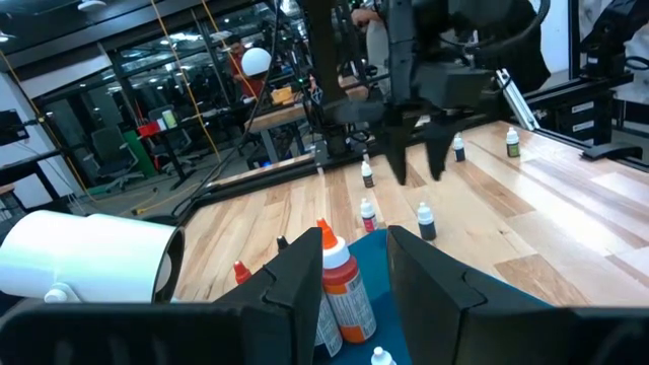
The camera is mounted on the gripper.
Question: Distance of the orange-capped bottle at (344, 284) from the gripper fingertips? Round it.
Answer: The orange-capped bottle at (344, 284) is 18 cm away.

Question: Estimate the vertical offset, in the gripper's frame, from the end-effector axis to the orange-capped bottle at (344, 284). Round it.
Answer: It's 12 cm down.

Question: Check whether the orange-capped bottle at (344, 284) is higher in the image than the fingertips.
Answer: No.

